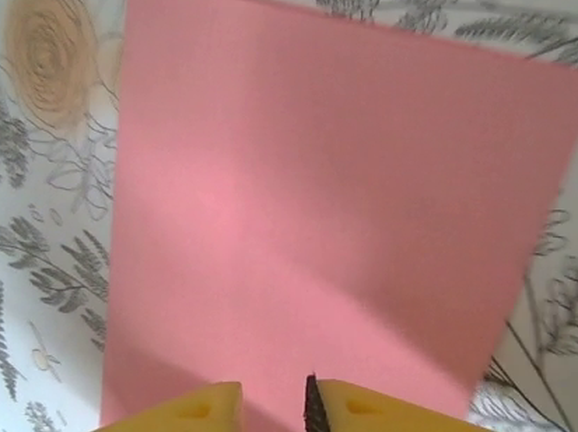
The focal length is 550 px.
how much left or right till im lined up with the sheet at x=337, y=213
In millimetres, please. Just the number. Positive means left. -12
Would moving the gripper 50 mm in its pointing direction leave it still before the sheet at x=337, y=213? no
